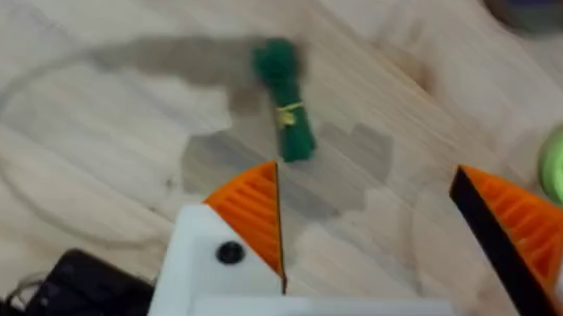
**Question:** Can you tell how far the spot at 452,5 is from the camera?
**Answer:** ~343 millimetres

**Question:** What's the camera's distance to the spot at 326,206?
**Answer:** ~353 millimetres

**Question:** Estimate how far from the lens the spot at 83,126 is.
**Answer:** ~296 millimetres

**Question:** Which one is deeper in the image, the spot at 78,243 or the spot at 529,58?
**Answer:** The spot at 529,58

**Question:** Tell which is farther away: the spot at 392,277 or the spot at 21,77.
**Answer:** The spot at 392,277

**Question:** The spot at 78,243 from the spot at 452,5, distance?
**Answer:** ~386 millimetres

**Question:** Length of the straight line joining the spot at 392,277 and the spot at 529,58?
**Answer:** ~253 millimetres

